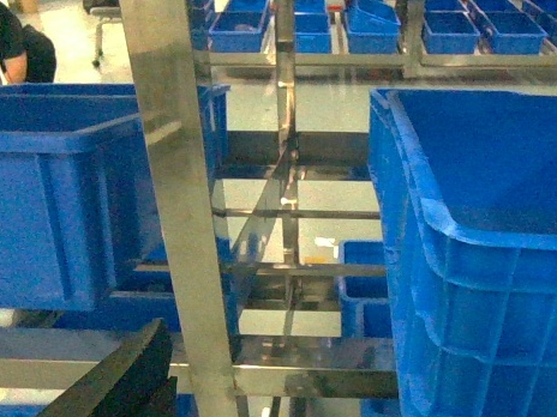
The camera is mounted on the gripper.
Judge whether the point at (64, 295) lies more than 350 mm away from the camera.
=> yep
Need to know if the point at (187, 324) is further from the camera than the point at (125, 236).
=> nope
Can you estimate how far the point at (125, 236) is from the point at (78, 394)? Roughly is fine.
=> The straight-line distance between the point at (78, 394) and the point at (125, 236) is 459 mm.
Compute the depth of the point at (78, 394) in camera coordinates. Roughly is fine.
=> The scene depth at the point at (78, 394) is 79 mm.
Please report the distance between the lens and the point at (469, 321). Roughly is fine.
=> Along the camera's viewing axis, the point at (469, 321) is 254 mm out.
